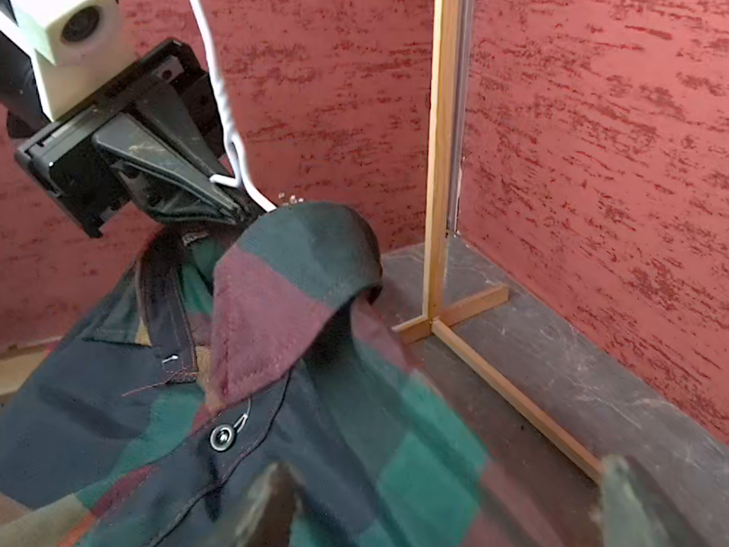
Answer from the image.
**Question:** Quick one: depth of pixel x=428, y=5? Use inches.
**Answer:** 32.5

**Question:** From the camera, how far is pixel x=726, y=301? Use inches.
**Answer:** 21.7

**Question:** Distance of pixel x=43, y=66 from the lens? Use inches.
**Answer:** 10.3

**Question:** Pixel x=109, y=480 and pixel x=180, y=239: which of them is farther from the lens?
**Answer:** pixel x=180, y=239

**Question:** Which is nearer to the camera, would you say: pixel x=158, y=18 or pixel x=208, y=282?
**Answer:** pixel x=208, y=282

